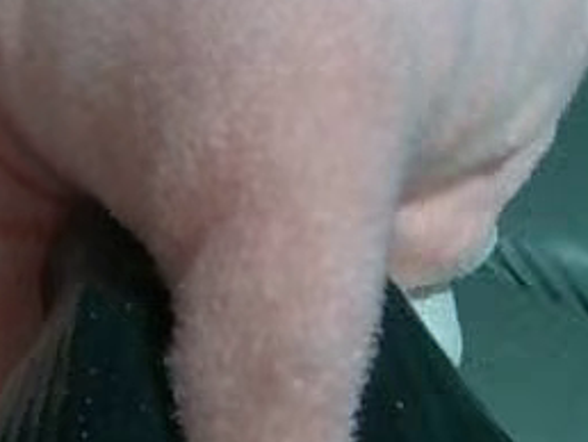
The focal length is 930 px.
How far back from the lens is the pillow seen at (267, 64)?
6.8 cm.

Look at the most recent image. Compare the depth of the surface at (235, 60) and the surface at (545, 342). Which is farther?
The surface at (545, 342).

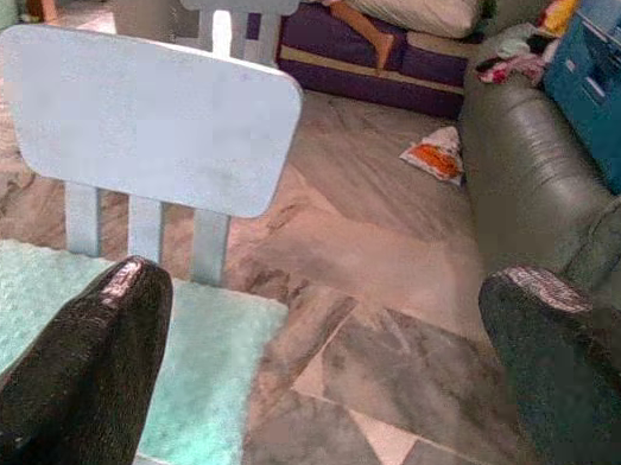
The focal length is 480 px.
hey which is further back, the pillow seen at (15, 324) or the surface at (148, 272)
The pillow seen at (15, 324).

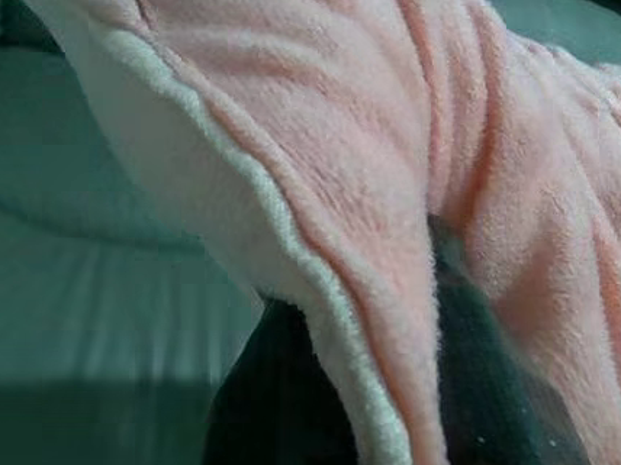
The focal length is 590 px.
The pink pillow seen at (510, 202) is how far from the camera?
10.0 cm.

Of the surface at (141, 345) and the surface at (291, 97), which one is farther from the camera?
The surface at (141, 345).

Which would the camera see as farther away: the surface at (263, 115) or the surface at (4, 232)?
The surface at (4, 232).

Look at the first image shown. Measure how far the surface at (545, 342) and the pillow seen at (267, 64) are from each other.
51.9 cm.

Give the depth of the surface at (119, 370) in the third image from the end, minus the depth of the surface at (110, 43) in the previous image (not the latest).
-44.4 cm.

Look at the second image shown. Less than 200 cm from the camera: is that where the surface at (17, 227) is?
Yes.

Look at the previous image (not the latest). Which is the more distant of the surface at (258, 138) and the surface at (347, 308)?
The surface at (347, 308).

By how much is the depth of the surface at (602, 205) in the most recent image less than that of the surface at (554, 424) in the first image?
39.9 cm.

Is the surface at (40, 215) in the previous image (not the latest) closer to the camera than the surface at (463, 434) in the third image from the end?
No.

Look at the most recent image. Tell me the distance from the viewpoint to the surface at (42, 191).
56.7 cm.

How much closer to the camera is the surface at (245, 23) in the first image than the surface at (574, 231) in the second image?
71.0 cm.

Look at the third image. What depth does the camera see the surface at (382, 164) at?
7.2 cm.

